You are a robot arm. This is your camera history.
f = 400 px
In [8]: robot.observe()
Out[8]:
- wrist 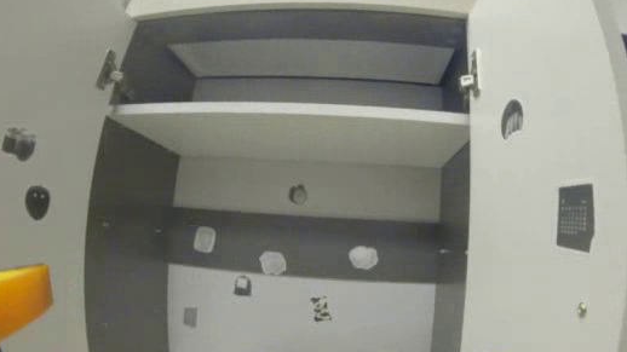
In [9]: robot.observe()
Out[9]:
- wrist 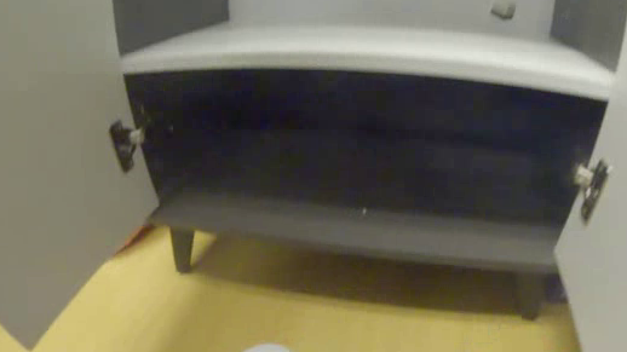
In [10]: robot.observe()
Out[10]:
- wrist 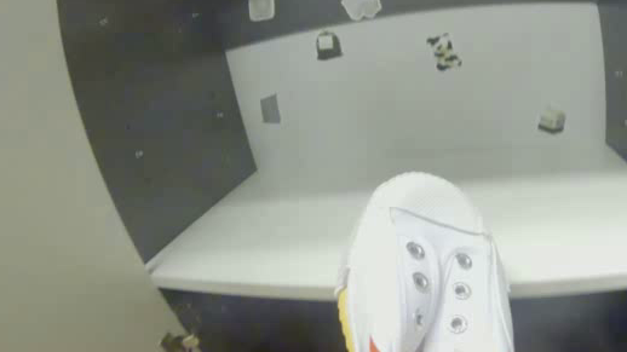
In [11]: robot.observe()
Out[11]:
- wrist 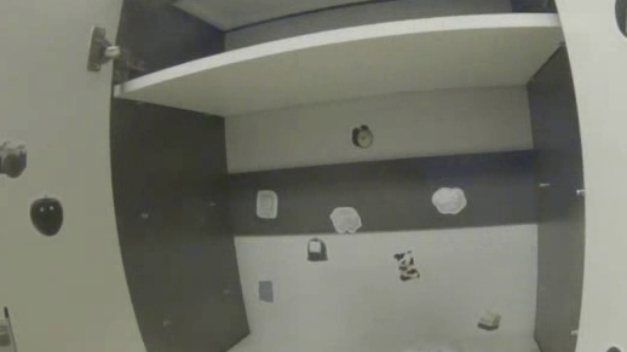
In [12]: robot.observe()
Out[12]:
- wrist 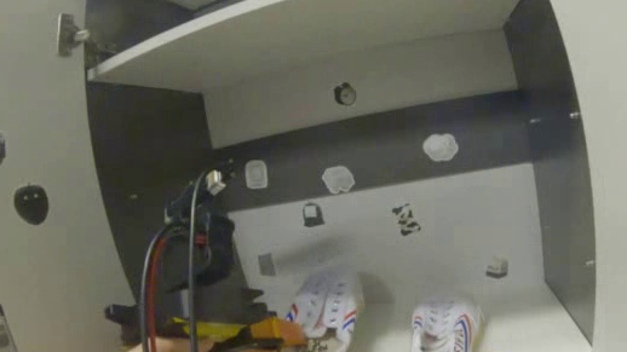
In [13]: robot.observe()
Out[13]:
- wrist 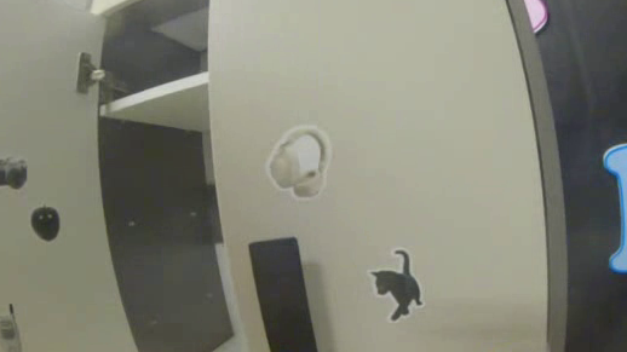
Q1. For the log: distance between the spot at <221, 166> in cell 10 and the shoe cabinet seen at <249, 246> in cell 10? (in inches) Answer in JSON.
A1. {"answer_in": 6.4}

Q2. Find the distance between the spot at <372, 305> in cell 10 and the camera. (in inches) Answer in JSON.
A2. {"answer_in": 5.9}

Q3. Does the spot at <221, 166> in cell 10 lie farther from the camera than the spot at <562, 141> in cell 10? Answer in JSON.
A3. {"answer": true}

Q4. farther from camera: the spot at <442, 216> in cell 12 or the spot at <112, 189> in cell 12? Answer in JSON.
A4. {"answer": "spot at <442, 216> in cell 12"}

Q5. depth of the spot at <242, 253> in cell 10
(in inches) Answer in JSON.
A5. {"answer_in": 13.0}

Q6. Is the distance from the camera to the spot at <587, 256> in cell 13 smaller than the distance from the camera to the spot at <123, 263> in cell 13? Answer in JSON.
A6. {"answer": false}

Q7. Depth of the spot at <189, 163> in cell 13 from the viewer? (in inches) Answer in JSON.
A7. {"answer_in": 24.3}

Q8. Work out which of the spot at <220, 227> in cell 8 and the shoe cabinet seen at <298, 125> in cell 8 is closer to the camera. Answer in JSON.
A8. {"answer": "shoe cabinet seen at <298, 125> in cell 8"}

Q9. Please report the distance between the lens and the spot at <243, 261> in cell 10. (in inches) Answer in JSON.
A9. {"answer_in": 12.4}

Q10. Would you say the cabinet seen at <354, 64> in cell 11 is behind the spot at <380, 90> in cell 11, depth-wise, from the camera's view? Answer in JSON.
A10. {"answer": false}

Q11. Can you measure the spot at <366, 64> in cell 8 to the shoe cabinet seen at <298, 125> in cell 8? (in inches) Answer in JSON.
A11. {"answer_in": 8.8}

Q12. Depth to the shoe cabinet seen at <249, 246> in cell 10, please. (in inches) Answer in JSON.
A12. {"answer_in": 13.4}

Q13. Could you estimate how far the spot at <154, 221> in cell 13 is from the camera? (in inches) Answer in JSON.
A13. {"answer_in": 19.9}

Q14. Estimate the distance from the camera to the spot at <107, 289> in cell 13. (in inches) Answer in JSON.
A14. {"answer_in": 15.1}

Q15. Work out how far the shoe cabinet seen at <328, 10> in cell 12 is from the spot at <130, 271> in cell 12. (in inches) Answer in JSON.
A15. {"answer_in": 14.6}

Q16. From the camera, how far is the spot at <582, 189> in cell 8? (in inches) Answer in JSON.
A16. {"answer_in": 6.9}

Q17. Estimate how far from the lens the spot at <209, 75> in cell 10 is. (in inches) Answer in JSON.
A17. {"answer_in": 17.7}

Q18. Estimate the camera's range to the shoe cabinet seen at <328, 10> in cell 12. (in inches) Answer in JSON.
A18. {"answer_in": 14.0}

